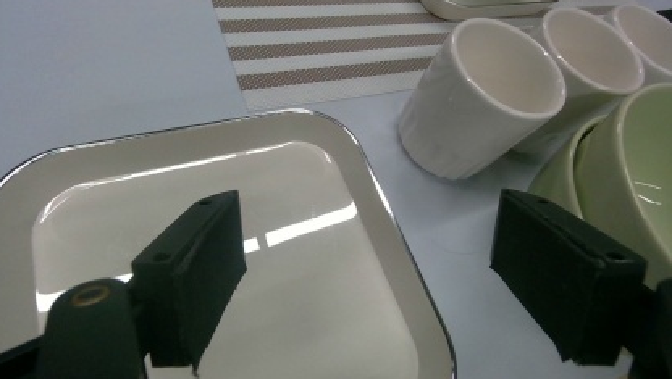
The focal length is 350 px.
The spot at (283, 226) is less than 8.2 centimetres from camera, true? Yes or no?
no
What's the front-to-back distance from the spot at (625, 266) to the spot at (577, 89), relative to the camera, in cm?
11.5 centimetres
Need to know the nearer one: the spot at (194, 131) or the spot at (588, 304).
the spot at (588, 304)
What's the depth of the spot at (259, 68) in this frame, in cm?
21.1 centimetres
